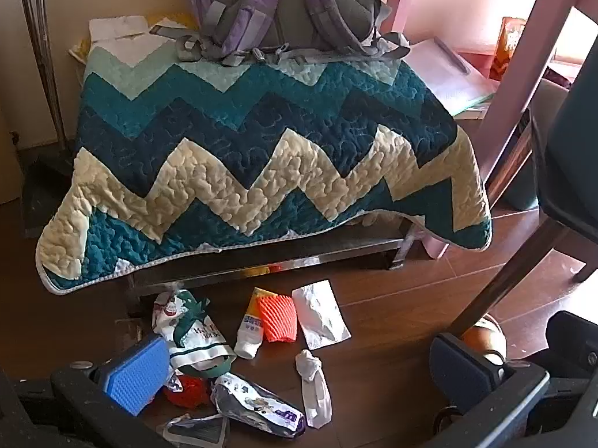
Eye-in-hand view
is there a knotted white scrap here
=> Yes
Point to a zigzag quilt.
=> 259,174
